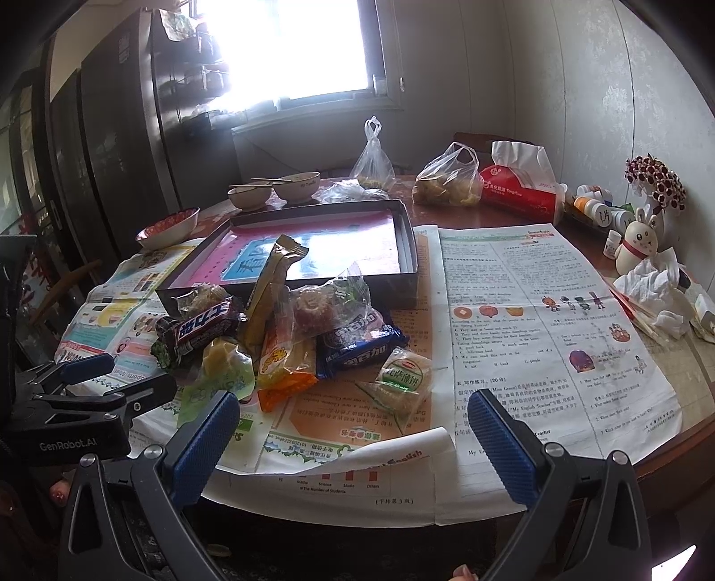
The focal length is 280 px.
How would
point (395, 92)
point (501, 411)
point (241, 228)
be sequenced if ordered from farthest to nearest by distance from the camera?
point (395, 92) > point (241, 228) > point (501, 411)

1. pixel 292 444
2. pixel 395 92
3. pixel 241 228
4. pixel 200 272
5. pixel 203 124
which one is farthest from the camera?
pixel 395 92

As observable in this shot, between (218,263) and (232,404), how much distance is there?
0.324 metres

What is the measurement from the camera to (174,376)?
0.711 feet

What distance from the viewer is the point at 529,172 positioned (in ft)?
1.319

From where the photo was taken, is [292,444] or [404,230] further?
[404,230]

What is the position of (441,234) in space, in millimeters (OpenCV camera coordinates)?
(130, -117, 383)

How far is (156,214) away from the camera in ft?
2.746

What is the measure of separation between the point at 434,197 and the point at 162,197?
0.961 meters

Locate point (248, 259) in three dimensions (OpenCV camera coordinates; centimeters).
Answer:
(-14.9, -7.5, 36.2)

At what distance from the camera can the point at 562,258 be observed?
0.972ft

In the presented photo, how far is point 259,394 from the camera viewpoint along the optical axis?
18.6 cm

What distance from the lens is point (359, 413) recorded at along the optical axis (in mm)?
181

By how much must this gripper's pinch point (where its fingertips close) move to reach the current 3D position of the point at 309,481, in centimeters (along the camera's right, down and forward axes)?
(-2.8, 6.6, 1.3)

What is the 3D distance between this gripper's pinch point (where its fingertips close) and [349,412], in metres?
0.062

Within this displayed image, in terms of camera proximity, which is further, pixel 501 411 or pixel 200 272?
pixel 200 272

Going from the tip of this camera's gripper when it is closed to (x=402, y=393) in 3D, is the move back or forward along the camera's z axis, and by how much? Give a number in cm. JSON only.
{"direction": "forward", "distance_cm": 3.4}

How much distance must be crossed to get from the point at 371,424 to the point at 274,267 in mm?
148

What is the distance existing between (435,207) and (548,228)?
0.222 meters

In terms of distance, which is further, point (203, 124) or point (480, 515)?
point (203, 124)

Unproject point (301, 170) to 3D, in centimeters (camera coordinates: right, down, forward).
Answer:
(-28.4, -77.3, 132.7)

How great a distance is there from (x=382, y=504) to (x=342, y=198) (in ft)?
1.628

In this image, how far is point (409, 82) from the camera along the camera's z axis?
98.0cm

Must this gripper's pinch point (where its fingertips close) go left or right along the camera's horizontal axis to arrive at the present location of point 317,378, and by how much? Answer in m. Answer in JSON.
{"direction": "left", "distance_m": 0.025}

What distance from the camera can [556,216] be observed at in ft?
1.269

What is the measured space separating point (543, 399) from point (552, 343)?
0.218 ft

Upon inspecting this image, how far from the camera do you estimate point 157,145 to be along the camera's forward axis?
0.687 metres
